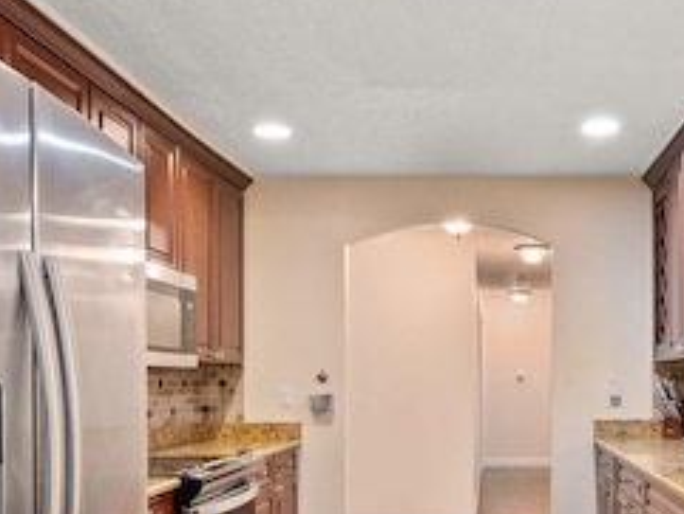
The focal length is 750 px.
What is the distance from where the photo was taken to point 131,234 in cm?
190

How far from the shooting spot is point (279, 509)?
4194 mm

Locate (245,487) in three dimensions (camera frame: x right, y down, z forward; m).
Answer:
(-0.42, 1.04, 3.39)

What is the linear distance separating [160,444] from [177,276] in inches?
38.9

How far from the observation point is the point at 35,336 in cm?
145

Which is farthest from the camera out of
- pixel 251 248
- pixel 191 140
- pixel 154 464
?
pixel 251 248

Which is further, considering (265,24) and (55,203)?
(265,24)

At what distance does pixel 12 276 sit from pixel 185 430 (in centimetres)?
313

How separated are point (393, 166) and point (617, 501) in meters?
2.28

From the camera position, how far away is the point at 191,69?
10.9ft

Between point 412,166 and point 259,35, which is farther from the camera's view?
point 412,166

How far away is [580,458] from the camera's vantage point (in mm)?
4198

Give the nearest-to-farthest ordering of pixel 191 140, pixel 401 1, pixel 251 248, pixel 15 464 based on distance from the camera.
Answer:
pixel 15 464 < pixel 401 1 < pixel 191 140 < pixel 251 248

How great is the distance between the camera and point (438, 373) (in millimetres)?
6627

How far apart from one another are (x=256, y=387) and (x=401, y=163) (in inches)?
63.5

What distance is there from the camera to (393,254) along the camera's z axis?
266 inches

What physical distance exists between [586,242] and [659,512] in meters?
2.14

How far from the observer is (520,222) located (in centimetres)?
451

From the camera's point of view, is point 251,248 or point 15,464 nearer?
point 15,464

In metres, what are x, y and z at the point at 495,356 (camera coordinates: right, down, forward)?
(2.35, 1.51, 11.09)

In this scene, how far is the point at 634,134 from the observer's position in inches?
146

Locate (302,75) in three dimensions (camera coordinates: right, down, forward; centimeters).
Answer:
(-12, -70, 328)

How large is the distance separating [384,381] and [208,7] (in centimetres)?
447
